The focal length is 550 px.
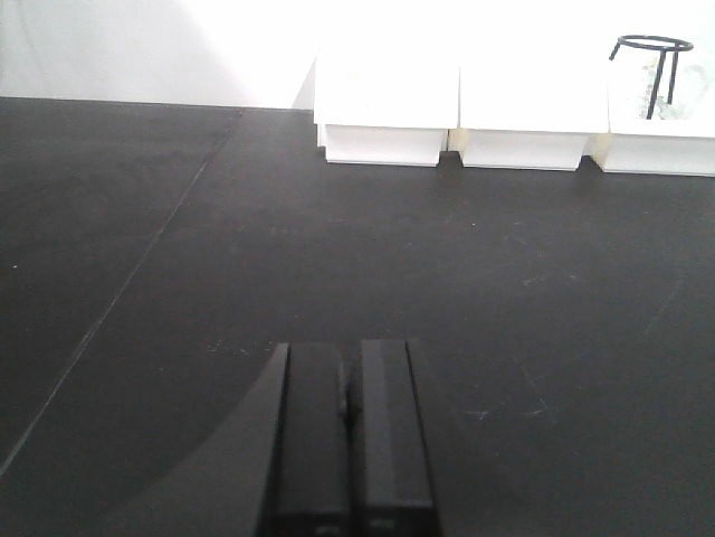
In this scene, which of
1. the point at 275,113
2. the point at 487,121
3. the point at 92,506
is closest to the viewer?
the point at 92,506

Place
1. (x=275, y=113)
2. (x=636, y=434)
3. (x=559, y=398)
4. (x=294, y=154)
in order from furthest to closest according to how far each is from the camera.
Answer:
(x=275, y=113)
(x=294, y=154)
(x=559, y=398)
(x=636, y=434)

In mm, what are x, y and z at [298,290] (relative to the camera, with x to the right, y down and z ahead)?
(-35, 35, 412)

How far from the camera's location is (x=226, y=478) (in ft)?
0.236

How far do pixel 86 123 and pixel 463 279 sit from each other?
55.3 cm

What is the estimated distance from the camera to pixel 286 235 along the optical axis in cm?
48.3

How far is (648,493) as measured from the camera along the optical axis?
27.7 cm

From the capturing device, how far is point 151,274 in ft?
1.392

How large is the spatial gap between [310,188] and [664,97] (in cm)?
45.1

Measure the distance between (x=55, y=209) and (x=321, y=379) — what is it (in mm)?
492

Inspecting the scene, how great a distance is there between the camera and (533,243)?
1.592 ft

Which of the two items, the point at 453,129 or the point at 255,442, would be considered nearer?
the point at 255,442

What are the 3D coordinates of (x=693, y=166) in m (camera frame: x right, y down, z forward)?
(0.383, -0.086, 0.615)

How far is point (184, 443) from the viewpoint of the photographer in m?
0.291

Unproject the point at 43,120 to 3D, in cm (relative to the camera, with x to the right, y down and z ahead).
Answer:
(-39.8, -16.2, 72.8)

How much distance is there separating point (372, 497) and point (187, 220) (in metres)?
0.457

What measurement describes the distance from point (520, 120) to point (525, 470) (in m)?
0.401

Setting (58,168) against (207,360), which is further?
(58,168)

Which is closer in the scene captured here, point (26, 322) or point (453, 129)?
point (26, 322)

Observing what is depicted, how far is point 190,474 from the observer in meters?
0.073

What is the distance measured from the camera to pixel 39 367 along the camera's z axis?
1.100ft

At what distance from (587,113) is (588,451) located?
40.6 centimetres

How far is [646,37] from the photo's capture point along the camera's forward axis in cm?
68.7
